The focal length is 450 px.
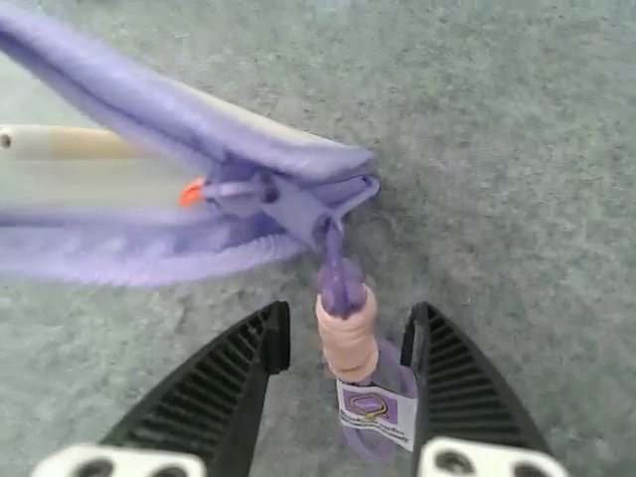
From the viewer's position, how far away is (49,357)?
0.819ft

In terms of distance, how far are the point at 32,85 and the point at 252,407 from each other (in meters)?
0.361

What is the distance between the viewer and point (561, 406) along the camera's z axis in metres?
0.199

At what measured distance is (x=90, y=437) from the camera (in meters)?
0.228

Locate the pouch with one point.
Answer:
(269, 149)

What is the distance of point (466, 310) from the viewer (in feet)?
0.731

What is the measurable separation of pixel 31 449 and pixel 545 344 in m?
0.262

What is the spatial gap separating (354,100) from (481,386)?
229 millimetres

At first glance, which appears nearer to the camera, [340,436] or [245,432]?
[245,432]

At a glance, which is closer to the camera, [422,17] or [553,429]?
[553,429]

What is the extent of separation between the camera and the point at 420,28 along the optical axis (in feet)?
1.001

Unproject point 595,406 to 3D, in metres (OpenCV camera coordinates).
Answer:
(0.117, 0.073, 0.196)

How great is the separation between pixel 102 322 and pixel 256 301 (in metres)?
0.090

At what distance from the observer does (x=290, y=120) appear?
29.1cm

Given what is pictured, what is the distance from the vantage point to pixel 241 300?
0.244m

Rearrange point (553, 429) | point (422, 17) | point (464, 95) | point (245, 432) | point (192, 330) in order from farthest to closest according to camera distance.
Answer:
point (422, 17) → point (464, 95) → point (192, 330) → point (553, 429) → point (245, 432)

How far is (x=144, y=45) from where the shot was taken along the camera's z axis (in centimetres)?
34.5

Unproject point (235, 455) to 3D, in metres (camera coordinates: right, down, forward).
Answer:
(-0.018, 0.042, 0.087)
